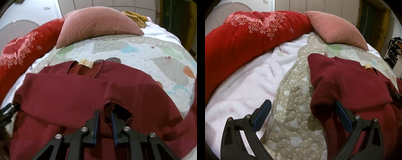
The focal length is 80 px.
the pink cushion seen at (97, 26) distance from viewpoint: 30.9 cm
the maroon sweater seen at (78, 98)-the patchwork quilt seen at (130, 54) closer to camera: The maroon sweater
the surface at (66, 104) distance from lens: 13.3 cm
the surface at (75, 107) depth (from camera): 12.8 cm
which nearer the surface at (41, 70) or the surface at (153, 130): The surface at (153, 130)
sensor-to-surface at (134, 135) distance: 5.8 cm
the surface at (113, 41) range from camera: 29.3 cm
